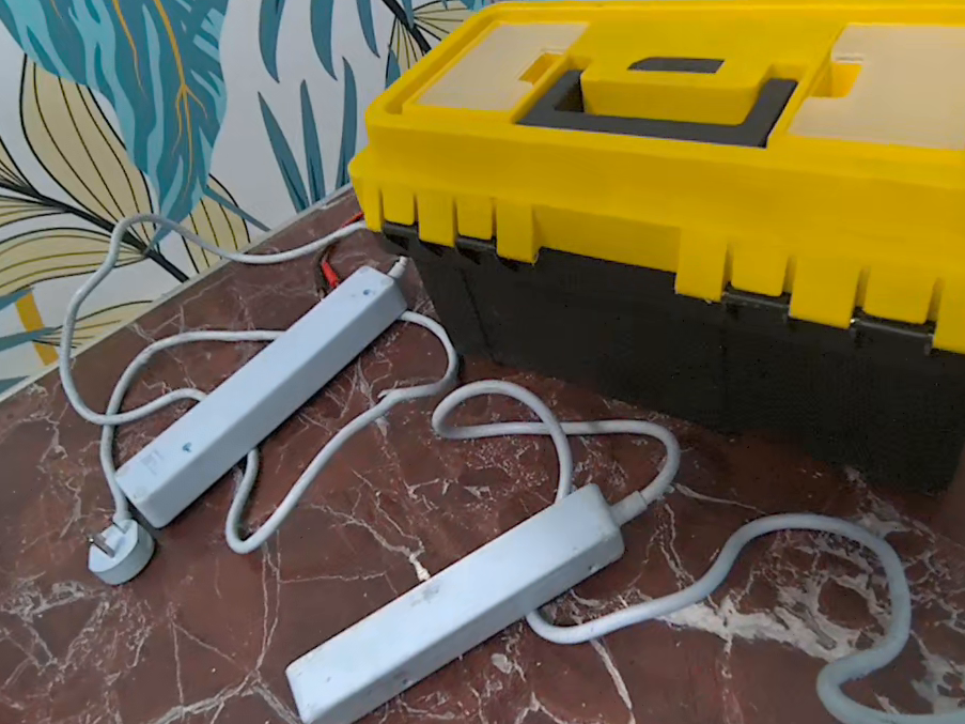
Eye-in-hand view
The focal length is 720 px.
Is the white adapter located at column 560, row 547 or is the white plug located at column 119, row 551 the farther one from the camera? Probably the white plug.
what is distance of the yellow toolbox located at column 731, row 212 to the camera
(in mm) It's roughly 307 millimeters from the lens.
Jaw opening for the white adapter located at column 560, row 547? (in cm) It measures about 3.8 centimeters.
